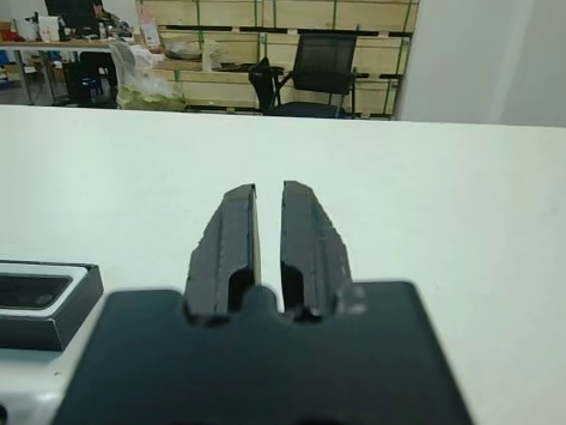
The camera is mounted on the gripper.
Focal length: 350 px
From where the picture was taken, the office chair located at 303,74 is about 245.3 centimeters away.
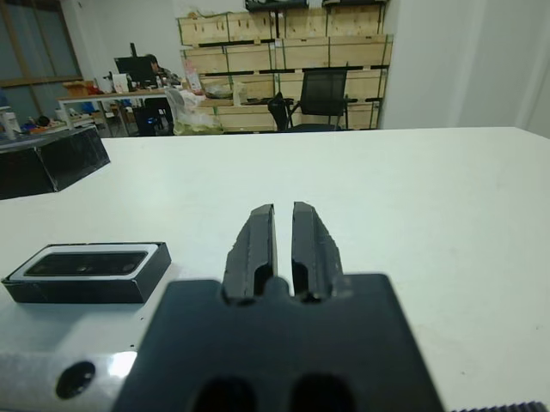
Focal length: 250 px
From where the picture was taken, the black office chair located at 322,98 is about 231.9 centimeters away.
